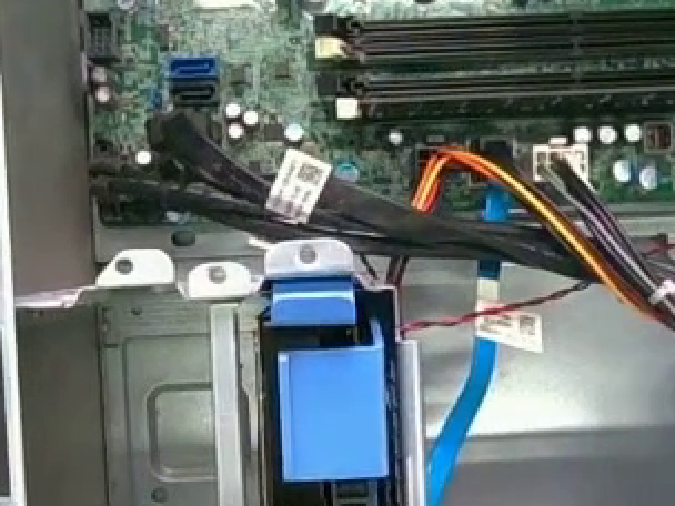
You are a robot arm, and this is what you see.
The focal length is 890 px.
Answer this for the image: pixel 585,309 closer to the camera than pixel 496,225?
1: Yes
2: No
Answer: 2
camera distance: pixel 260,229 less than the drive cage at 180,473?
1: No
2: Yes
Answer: 2
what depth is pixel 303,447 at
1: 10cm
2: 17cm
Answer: 2
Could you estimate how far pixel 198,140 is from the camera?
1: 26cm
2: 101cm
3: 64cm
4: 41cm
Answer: 1
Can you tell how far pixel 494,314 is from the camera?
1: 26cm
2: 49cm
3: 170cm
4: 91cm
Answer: 1
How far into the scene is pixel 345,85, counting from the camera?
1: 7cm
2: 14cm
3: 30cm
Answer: 3
